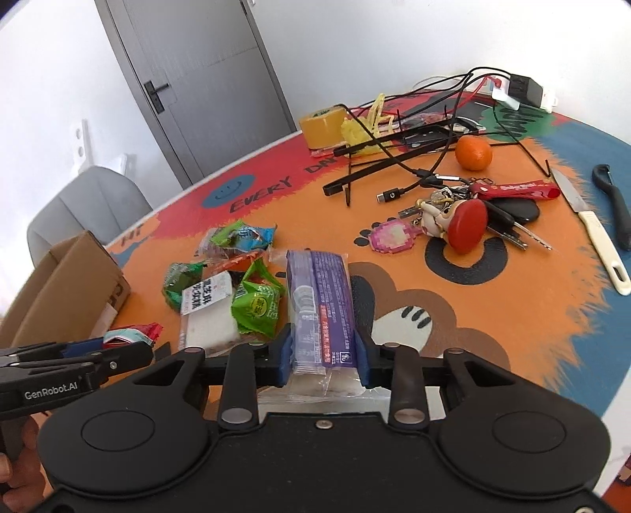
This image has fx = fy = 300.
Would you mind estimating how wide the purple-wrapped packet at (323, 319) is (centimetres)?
3 centimetres

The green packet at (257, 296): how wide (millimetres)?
32 millimetres

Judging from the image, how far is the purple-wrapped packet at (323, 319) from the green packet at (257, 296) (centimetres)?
7 centimetres

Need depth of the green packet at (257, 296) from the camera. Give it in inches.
8 inches

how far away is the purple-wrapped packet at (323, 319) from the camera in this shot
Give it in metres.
0.14 metres

